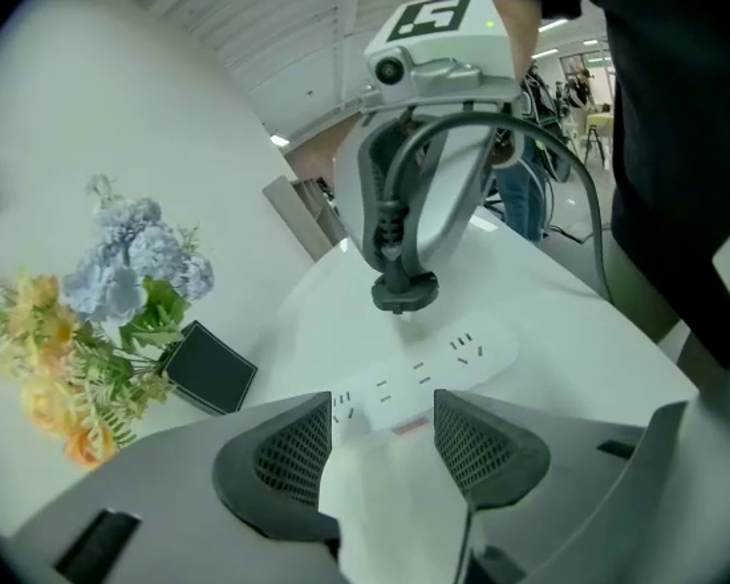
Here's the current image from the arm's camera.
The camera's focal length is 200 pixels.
please estimate depth for the white power strip located at x=453, y=352
Roughly is fine. Don't use digits.
Answer: thirteen centimetres
please estimate depth for the black plug located at x=408, y=290
Roughly is fine. Don't use digits.
Answer: nine centimetres
please estimate depth for point x=293, y=215
Roughly is fine. Don't use digits.
Answer: one hundred centimetres
please estimate depth for point x=320, y=210
Roughly is fine. Don't use digits.
Answer: one hundred thirty-eight centimetres
